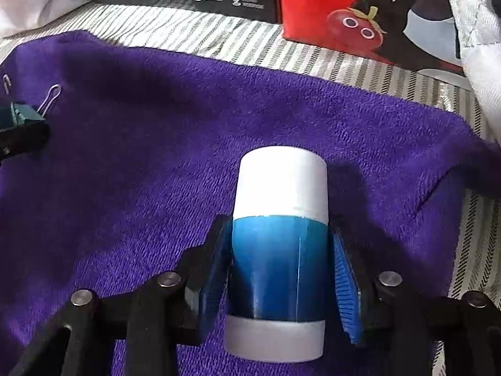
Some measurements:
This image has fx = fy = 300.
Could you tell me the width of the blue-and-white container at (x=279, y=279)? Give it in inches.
1.3 in

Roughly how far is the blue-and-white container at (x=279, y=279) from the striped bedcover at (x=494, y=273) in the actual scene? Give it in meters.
0.113 m

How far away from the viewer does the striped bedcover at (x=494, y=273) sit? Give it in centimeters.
11.1 cm

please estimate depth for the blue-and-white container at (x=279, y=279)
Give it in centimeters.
8.7 cm

